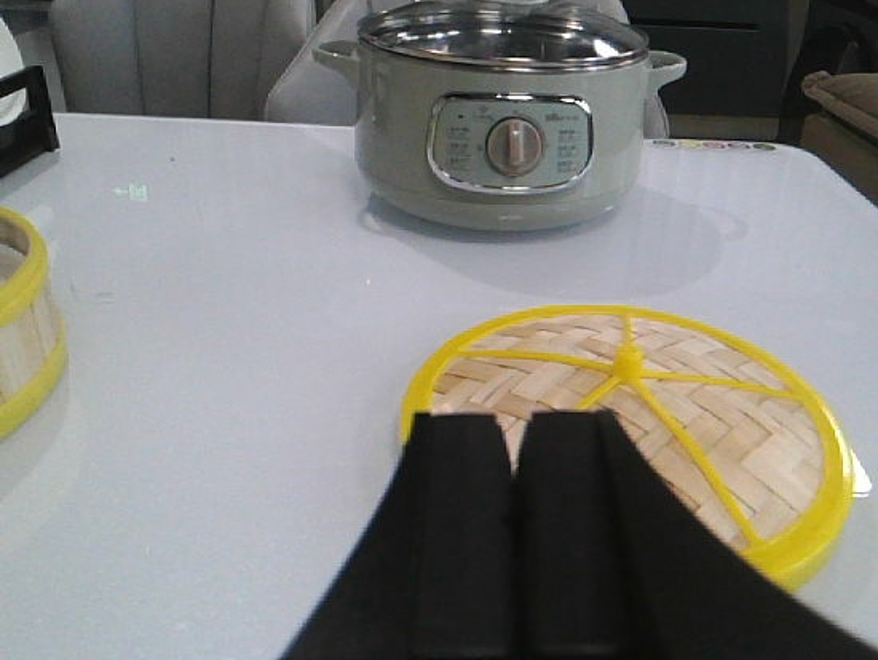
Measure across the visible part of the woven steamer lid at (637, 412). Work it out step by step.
Physical size ~ 21.6 cm
Edges: (452, 340), (852, 497)
Apparent size = sqrt((852 - 452)**2 + (497 - 340)**2) = 430 px
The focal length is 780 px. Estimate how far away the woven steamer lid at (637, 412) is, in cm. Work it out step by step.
Distance = focal length * physical size / apparent size = 780 * 21.6 / 430 = 39.2 cm
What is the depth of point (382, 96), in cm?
59.0
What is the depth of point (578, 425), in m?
0.113
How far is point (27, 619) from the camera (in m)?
0.295
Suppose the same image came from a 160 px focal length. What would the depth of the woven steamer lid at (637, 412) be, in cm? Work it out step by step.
Distance = focal length * physical size / apparent size = 160 * 21.6 / 430 = 8.0 cm
